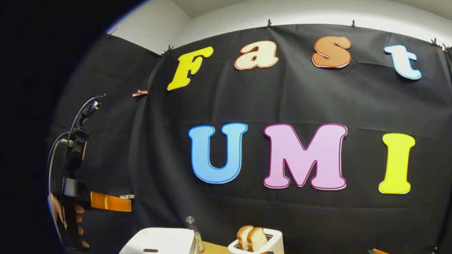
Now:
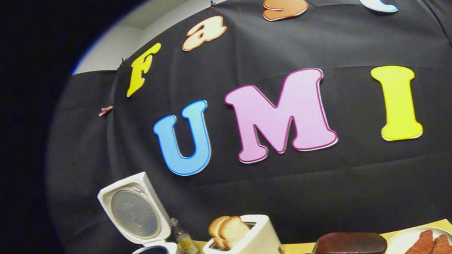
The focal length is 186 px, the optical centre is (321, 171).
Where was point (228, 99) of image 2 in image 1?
[267, 131]
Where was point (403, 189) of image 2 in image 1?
[385, 230]
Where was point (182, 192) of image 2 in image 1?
[201, 196]
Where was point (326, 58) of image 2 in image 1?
[352, 116]
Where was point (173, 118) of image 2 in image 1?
[212, 129]
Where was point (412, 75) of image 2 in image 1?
[413, 143]
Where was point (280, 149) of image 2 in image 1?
[300, 183]
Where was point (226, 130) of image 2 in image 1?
[259, 156]
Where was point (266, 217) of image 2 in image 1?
[280, 233]
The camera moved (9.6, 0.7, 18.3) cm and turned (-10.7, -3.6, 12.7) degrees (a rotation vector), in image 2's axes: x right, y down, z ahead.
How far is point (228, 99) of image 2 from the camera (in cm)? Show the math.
Same point in image 1: (267, 131)
Lens distortion: too large to triangulate
Depth ≈ 57.6 cm
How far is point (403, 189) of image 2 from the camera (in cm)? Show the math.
Same point in image 1: (385, 230)
Lens distortion: too large to triangulate
Depth ≈ 63.8 cm
